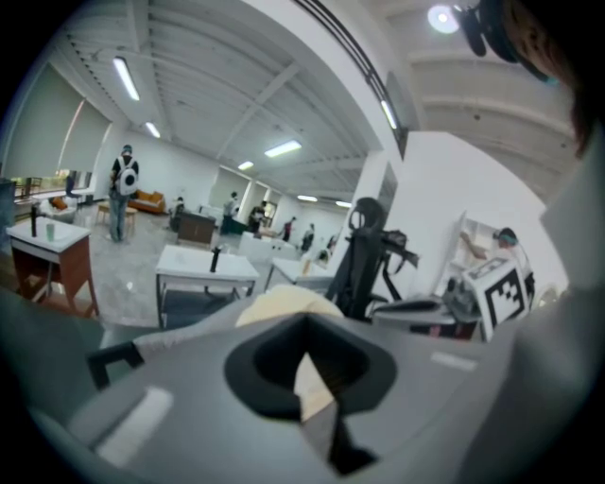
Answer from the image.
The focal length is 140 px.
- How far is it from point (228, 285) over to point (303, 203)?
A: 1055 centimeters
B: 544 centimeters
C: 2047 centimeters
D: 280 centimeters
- B
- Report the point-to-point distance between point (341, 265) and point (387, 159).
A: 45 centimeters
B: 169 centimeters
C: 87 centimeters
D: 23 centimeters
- B
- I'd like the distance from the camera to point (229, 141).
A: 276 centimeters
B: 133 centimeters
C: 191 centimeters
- A
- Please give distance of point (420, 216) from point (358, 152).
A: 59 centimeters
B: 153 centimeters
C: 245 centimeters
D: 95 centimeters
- B
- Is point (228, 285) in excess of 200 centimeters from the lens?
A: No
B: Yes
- A
